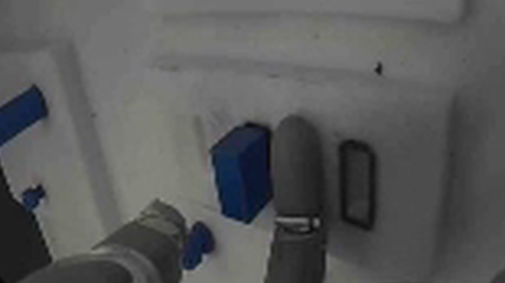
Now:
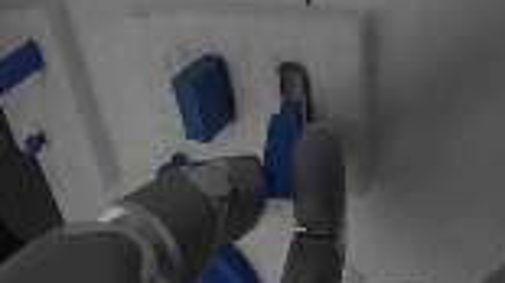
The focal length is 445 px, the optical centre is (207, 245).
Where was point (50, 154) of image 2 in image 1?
[49, 210]
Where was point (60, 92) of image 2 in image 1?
[64, 146]
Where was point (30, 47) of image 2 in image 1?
[34, 94]
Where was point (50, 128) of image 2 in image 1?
[51, 183]
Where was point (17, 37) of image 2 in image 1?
[19, 82]
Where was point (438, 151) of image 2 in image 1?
out of view
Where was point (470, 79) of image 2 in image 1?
out of view
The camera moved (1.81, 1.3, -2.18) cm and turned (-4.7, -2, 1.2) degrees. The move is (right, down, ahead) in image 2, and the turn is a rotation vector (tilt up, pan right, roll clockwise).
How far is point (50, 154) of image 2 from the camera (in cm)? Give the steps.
Same point in image 1: (49, 210)
Lens distortion: too large to triangulate
Depth by eye ≈ 31.6 cm
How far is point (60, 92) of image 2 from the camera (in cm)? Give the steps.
Same point in image 1: (64, 146)
Lens distortion: too large to triangulate
Depth by eye ≈ 25.6 cm
